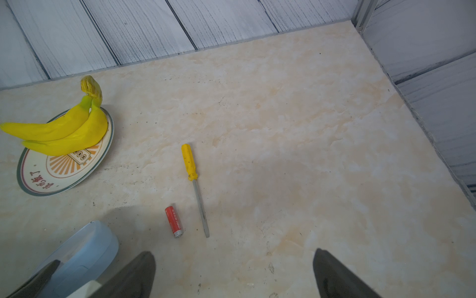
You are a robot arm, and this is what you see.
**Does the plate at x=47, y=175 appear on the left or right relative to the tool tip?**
Looks like left.

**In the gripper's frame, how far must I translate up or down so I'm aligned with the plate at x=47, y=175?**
You'd move 8.6 cm down.

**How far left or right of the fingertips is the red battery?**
Probably 10.0 cm left.

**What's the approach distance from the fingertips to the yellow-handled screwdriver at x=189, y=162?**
Roughly 19.8 cm.

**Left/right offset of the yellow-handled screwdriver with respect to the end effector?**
My estimate is 8.3 cm left.

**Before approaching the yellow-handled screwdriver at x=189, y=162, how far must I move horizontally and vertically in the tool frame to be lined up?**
Go 8.3 cm left and 5.0 cm down.

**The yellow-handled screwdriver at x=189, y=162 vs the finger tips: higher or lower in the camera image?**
In the camera image, the yellow-handled screwdriver at x=189, y=162 appears higher than the finger tips.

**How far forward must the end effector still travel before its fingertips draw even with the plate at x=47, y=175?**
Roughly 21.4 cm.

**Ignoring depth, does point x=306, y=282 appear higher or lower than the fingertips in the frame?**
In the frame, point x=306, y=282 appears lower than the fingertips.

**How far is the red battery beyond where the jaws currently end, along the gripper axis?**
It's 13.2 cm.

